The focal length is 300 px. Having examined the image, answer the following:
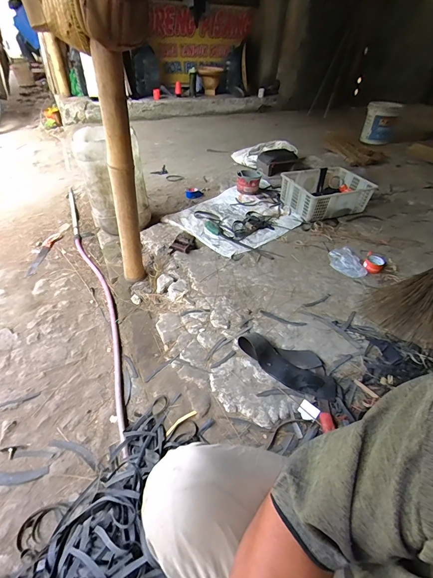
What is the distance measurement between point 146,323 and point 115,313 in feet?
0.526

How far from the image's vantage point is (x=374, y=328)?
3.558ft

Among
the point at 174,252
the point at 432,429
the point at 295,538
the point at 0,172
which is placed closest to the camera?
the point at 432,429

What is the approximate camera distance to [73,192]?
1.864 metres

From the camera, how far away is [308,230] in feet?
5.182

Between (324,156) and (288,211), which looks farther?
(324,156)

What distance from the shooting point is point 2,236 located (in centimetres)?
157.8

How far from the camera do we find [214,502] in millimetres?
329

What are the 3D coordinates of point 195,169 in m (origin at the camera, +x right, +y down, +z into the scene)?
(-0.147, -0.826, 2.068)

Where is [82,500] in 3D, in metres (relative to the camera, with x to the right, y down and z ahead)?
(-0.337, 0.530, 0.745)

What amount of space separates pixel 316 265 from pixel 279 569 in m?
1.224

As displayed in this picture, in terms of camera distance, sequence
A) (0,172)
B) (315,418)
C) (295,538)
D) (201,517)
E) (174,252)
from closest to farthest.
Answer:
(295,538) < (201,517) < (315,418) < (174,252) < (0,172)

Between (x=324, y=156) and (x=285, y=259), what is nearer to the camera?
(x=285, y=259)

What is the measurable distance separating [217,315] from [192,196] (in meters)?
1.030

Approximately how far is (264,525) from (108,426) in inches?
28.02

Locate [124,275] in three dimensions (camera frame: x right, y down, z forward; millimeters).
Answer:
(-383, -55, 1244)

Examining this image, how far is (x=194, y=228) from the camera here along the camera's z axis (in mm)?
1469

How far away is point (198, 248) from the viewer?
137.0cm

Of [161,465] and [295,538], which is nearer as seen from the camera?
[295,538]

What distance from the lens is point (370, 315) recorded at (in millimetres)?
1135

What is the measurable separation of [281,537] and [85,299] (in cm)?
116.6

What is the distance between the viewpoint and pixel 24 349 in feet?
3.525

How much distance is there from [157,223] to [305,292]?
79.8 cm
